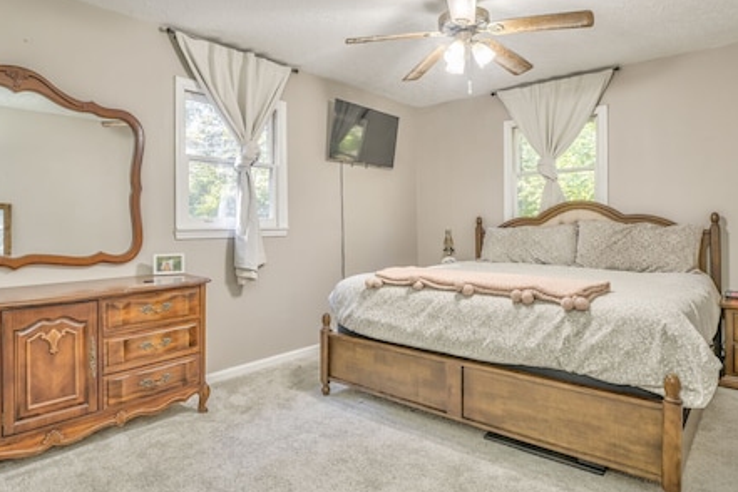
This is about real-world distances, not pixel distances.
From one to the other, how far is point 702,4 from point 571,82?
137 cm

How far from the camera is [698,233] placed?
369cm

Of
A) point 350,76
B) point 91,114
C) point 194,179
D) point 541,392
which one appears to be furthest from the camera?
point 350,76

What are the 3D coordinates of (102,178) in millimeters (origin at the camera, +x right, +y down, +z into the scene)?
(-1708, -438, 3113)

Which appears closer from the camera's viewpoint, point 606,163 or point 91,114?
point 91,114

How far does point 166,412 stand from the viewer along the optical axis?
3061mm

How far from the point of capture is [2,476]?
2.30 meters

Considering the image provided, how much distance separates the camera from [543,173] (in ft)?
14.7

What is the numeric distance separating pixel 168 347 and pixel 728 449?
314 centimetres

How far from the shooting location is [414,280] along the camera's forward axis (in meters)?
2.88

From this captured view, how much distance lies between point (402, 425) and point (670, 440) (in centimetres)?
139

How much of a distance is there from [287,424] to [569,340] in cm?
169

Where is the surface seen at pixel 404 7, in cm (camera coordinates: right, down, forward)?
(23, -152, 302)

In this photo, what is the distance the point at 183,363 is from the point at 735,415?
134 inches

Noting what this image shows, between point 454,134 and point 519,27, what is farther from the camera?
point 454,134

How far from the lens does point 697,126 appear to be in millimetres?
3804

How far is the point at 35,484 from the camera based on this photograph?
223 cm

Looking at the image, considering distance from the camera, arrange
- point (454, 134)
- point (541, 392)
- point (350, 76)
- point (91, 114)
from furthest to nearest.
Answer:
point (454, 134) → point (350, 76) → point (91, 114) → point (541, 392)

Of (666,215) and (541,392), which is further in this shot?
(666,215)

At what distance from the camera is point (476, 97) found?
200 inches

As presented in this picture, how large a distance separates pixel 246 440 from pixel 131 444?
614 millimetres

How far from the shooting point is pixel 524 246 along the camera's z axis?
14.6 ft

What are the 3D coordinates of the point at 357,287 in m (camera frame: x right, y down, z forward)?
(-0.08, 0.27, 3.17)
